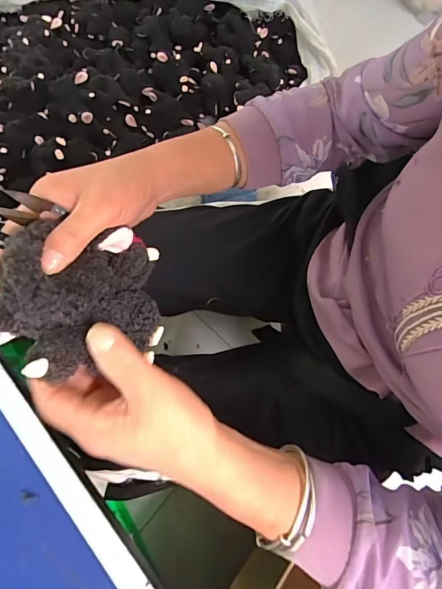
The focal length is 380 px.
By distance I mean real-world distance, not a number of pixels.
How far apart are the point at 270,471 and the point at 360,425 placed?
0.157m

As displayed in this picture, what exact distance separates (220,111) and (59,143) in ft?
1.360

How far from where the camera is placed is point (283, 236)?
1.669ft

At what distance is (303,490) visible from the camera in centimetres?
30.4

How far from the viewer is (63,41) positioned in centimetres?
97.8

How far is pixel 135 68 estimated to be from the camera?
98.6 cm

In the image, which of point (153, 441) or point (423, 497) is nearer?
point (153, 441)

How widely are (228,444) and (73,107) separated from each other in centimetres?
91.8

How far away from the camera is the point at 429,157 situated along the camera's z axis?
10.15 inches

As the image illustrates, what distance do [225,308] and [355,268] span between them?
0.710 feet

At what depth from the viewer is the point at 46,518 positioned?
368mm

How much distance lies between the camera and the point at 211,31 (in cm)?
96.7

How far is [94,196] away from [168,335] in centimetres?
66.9

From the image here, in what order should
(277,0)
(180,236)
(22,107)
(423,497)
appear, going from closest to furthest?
(423,497)
(180,236)
(277,0)
(22,107)

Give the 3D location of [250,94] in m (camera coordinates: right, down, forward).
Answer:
(0.076, -0.517, 0.904)

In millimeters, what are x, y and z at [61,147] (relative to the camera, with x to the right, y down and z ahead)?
(-364, -346, 875)

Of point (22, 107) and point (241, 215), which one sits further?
point (22, 107)

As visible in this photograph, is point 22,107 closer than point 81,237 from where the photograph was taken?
No

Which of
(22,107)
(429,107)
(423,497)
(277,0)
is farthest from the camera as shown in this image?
(22,107)

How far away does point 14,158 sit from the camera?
922 millimetres

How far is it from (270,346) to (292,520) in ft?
0.842

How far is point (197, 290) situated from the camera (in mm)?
531

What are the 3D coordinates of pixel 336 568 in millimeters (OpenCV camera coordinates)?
(82, 183, 299)
